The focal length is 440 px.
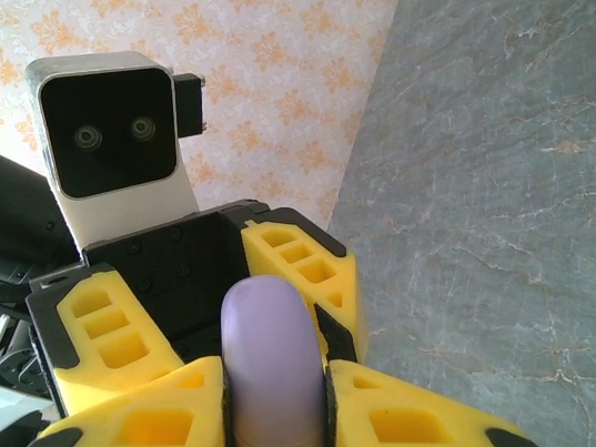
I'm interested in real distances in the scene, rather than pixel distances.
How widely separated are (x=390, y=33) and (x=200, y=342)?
0.605 m

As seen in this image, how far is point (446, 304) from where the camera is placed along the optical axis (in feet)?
1.358

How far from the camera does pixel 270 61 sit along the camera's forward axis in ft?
2.270

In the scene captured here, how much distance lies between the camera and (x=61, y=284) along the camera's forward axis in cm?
13.0

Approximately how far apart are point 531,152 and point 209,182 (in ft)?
1.636

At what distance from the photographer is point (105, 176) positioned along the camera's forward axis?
0.474ft

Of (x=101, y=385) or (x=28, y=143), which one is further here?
(x=28, y=143)

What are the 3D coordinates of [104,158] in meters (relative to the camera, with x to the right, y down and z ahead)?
(-0.064, -0.022, 0.141)

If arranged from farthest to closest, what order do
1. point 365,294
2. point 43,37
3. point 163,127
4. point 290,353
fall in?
point 43,37
point 365,294
point 163,127
point 290,353

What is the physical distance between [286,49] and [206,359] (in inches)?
26.77

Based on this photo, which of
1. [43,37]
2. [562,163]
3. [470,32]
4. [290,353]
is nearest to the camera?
[290,353]

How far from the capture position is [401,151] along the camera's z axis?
0.545 metres

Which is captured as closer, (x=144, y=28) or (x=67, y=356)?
(x=67, y=356)

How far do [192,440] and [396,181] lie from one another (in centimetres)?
50.8

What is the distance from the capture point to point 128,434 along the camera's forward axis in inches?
2.61

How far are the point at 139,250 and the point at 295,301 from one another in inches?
3.51

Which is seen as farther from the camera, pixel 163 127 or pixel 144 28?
pixel 144 28

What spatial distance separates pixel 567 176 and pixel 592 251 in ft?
0.196

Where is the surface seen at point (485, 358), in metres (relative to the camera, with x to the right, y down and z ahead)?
(0.152, 0.110, 0.357)

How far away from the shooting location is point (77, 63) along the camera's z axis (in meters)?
0.130

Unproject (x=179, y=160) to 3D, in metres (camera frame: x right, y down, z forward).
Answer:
(-0.044, -0.023, 0.159)

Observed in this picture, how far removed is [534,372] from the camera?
315mm

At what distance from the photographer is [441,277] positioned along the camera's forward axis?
42.8 centimetres
